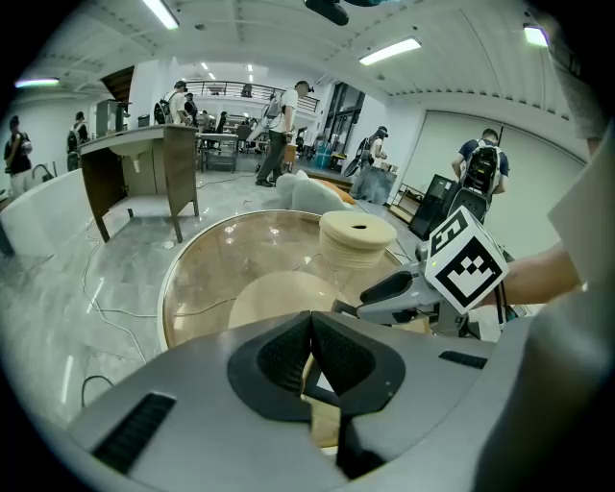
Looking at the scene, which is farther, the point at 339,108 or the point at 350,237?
the point at 339,108

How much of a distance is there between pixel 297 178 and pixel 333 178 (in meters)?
2.483

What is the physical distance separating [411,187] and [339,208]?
257.4cm

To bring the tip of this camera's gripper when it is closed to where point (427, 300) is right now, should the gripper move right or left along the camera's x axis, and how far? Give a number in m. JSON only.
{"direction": "right", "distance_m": 0.124}

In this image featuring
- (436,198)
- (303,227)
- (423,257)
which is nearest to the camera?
(423,257)

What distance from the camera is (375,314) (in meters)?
0.171

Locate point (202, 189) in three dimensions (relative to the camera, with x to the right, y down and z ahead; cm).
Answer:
(-147.6, -72.1, 169.0)

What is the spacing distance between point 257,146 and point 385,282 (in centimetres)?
594.2

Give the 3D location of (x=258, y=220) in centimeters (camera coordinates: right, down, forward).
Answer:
(-16.7, -7.1, 46.9)

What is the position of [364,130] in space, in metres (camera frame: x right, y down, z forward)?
(1.759, -3.527, 3.765)

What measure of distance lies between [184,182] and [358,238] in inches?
47.67

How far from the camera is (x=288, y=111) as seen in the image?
1.641 metres

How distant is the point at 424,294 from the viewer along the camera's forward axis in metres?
0.137

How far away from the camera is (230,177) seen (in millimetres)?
2404

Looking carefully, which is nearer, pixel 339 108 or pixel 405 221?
pixel 405 221

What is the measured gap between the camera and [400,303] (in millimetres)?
151

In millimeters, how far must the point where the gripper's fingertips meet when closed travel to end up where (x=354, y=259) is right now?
226

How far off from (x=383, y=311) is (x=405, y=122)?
14.463ft

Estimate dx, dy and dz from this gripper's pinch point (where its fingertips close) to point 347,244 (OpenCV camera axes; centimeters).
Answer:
(7.2, -4.7, 18.6)

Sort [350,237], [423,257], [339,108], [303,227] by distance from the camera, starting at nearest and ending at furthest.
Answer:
1. [423,257]
2. [350,237]
3. [303,227]
4. [339,108]

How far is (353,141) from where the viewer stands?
14.165 ft

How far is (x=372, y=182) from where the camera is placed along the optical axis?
9.921 feet

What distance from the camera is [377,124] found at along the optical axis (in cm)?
329.2

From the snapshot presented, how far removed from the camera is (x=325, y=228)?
1.042ft

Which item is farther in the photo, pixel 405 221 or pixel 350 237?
pixel 405 221

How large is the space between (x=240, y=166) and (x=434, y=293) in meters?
3.735
